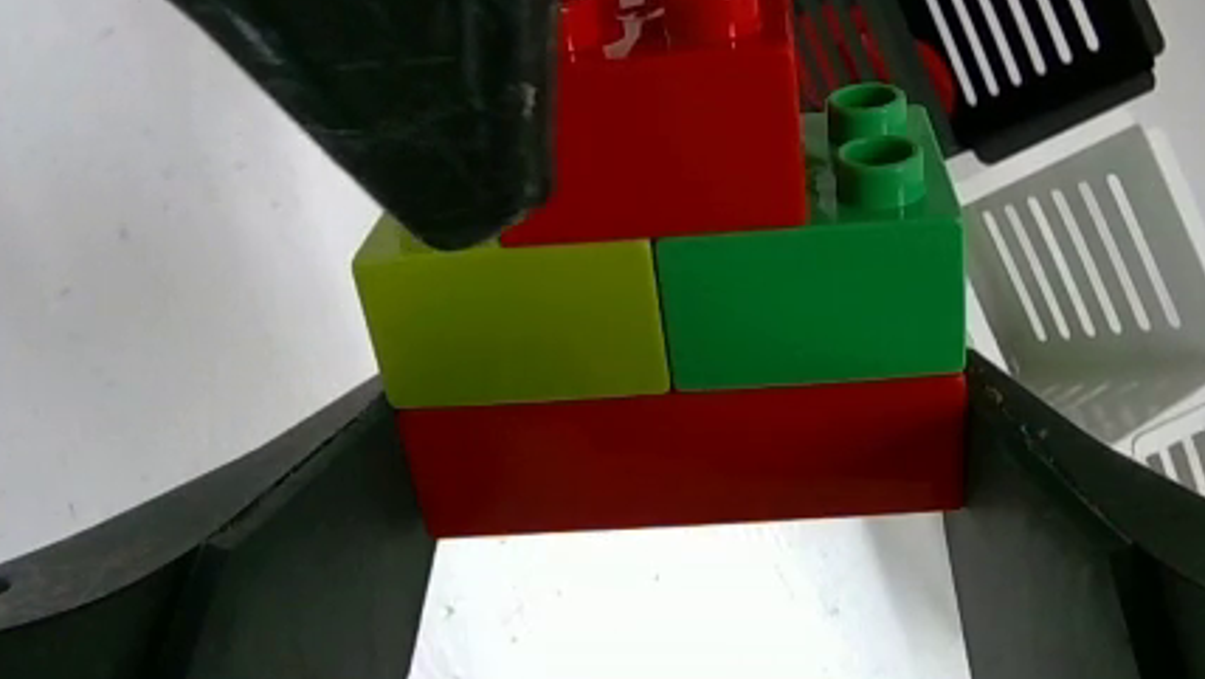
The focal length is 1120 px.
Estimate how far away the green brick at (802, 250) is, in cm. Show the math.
Physical size ≈ 3.1 cm
Opposite edges: (656, 261), (962, 238)
Apparent size = √((962 - 656)² + (261 - 238)²) = 307 px
Depth = focal length × physical size / apparent size = 1120 × 3.1 / 307 = 11.3 cm
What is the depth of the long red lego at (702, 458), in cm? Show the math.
Physical size ≈ 6.3 cm
Opposite edges: (416, 476), (961, 442)
Apparent size = √((961 - 416)² + (476 - 442)²) = 546 px
Depth = focal length × physical size / apparent size = 1120 × 6.3 / 546 = 12.9 cm
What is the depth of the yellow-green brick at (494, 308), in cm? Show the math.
Physical size ≈ 3.1 cm
Opposite edges: (363, 314), (656, 301)
Apparent size = √((656 - 363)² + (314 - 301)²) = 293 px
Depth = focal length × physical size / apparent size = 1120 × 3.1 / 293 = 11.8 cm
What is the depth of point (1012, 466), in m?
0.108
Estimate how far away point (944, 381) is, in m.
0.121
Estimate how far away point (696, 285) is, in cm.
11.5
